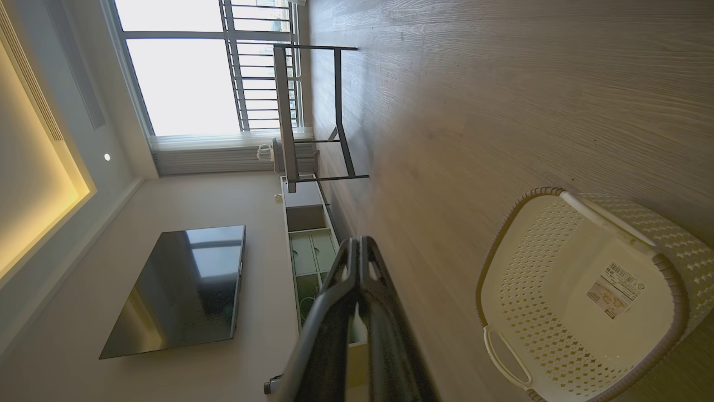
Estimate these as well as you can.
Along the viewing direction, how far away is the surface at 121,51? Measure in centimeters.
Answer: It's 279.4 cm away.
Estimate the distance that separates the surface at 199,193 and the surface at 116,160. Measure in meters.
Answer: ~0.951 m
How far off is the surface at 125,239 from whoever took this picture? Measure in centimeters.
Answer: About 239.1 cm from the camera.
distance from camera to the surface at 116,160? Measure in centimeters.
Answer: It's roughly 296.7 cm from the lens.
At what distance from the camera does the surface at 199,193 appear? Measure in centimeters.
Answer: It's roughly 310.9 cm from the lens.
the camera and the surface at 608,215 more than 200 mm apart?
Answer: Yes
